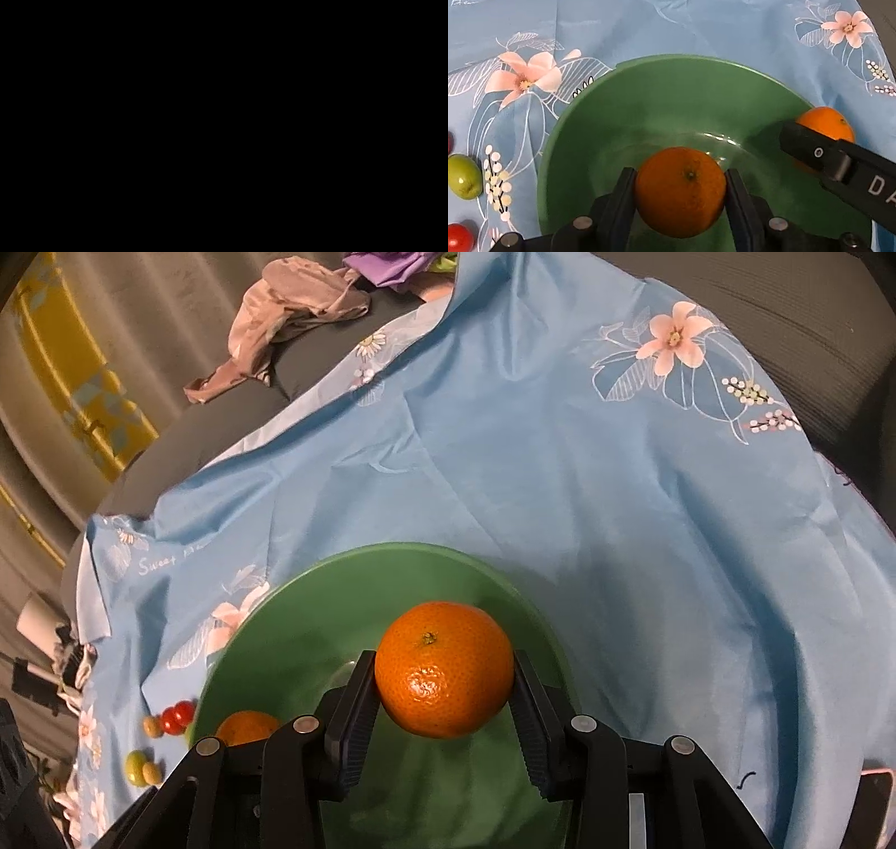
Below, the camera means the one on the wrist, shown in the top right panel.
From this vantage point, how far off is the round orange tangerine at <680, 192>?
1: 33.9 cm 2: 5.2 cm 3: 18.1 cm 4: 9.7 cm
4
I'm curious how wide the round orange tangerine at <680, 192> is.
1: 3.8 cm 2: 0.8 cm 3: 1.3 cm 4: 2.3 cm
1
